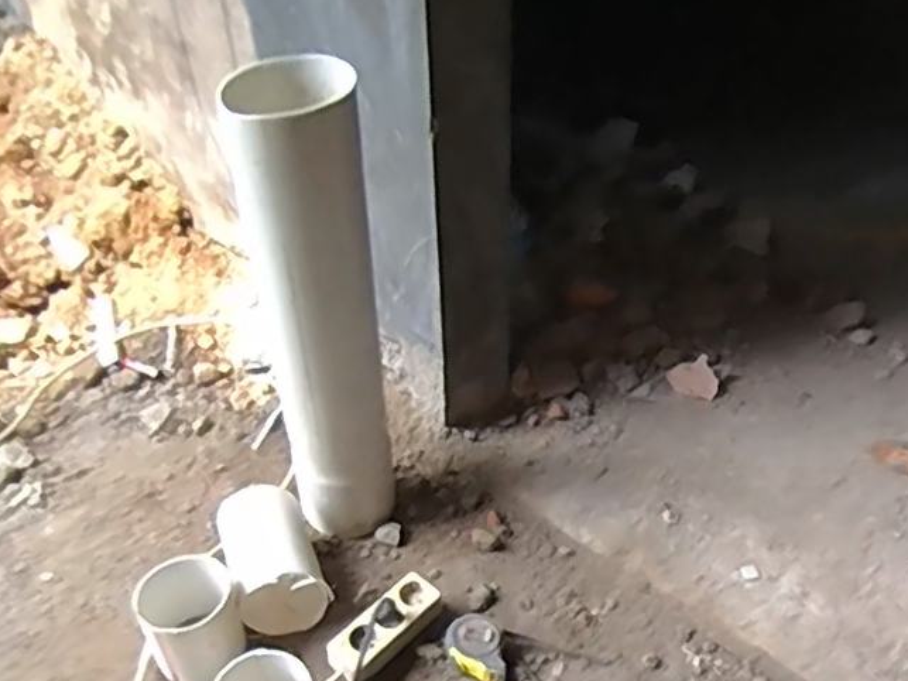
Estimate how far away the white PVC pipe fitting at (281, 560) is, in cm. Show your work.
Edge pixels: (247, 486), (296, 634)
Real size ≈ 21.6 cm
Size in the image = √((296 − 247)² + (634 − 486)²) = 156 px
Focal length ≈ 840 px
Distance = focal length × real size ÷ size in the image = 840 × 21.6 ÷ 156 = 116.3 cm
